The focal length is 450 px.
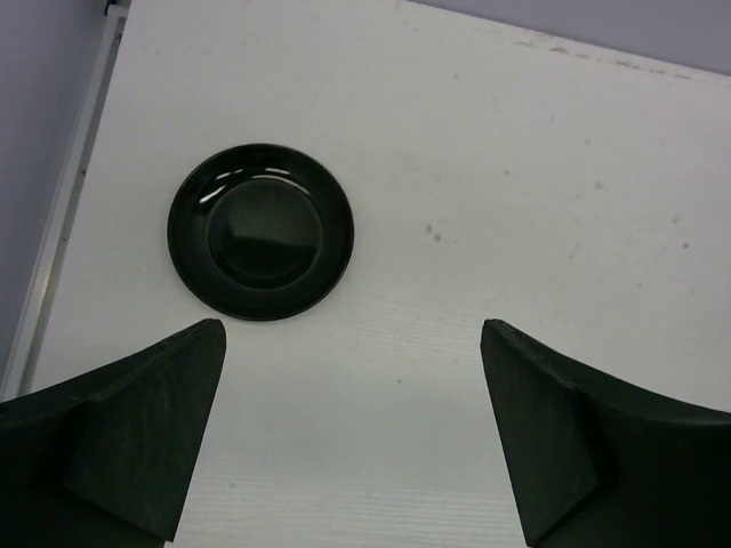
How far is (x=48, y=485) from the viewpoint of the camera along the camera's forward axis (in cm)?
6.9

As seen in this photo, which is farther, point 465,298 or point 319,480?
point 465,298

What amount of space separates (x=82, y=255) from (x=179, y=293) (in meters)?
0.083

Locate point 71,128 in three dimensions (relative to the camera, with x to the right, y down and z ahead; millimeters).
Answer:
(-262, -134, 388)

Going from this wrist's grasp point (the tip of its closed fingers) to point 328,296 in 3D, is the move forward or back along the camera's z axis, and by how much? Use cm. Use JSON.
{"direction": "forward", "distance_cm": 23.0}

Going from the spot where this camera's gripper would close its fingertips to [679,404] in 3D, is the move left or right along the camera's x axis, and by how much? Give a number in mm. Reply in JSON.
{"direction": "right", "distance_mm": 60}

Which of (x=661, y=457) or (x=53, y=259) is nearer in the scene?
(x=661, y=457)

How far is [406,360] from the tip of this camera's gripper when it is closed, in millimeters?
239

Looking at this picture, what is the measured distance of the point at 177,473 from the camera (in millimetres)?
115

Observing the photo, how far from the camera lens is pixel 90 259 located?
35.7 cm

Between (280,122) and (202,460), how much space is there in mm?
291

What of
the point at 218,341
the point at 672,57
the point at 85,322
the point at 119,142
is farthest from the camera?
the point at 672,57

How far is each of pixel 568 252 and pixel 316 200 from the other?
24.0 centimetres

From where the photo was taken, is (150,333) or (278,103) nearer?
(150,333)

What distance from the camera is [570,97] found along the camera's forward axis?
45.1 cm

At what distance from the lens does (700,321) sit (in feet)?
1.405

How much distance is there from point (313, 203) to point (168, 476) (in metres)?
0.297

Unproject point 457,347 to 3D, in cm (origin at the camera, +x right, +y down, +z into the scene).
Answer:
(7.7, 5.9, 38.9)

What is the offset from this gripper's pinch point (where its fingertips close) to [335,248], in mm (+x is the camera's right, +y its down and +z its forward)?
(-22, -43, 229)

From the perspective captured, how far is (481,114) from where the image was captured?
1.416 ft

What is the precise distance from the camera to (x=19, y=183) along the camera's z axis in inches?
13.91

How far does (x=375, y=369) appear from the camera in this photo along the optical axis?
1.230ft

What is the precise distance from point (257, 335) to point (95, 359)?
0.125 metres

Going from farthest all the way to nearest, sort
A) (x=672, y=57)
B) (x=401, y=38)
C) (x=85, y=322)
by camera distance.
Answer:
1. (x=672, y=57)
2. (x=401, y=38)
3. (x=85, y=322)

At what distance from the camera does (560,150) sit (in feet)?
1.437

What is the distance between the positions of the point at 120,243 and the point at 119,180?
0.054m

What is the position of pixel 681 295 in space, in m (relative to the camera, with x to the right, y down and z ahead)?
(0.305, 0.015, 0.430)
